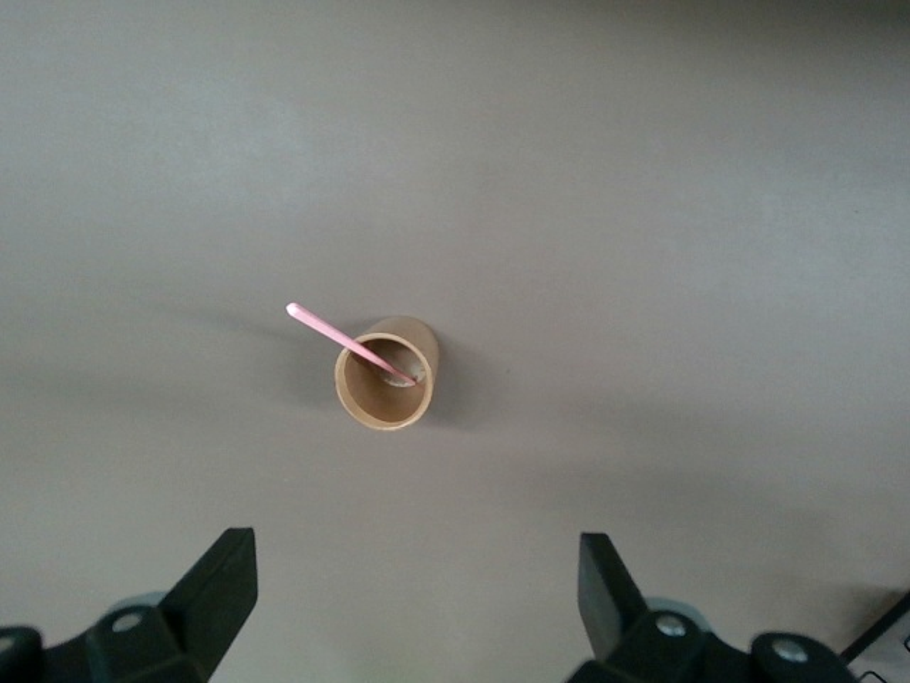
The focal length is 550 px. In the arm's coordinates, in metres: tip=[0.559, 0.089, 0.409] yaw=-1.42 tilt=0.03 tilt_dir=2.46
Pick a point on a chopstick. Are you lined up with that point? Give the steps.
Chopstick: at (341, 336)
Spot straight below the gripper: (452, 347)
Offset right in the picture ~ -0.079 m
Offset up in the picture ~ 0.032 m
Picture right, in the arm's axes = (cos(yaw), sin(yaw)) = (cos(-1.42), sin(-1.42)) = (0.150, -0.989)
Picture up, in the arm's axes = (-sin(yaw), cos(yaw)) = (0.989, 0.150)
Move = offset right * picture right + offset up * picture up = -0.079 * (0.150, -0.989) + 0.032 * (0.989, 0.150) = (0.020, 0.083) m
New position = tip + move = (0.559, 0.089) + (0.020, 0.083) = (0.579, 0.172) m
Length of the move = sqrt(0.020**2 + 0.083**2) = 0.085 m
Lined up (within 0.02 m)? 0.085 >= 0.02, so no
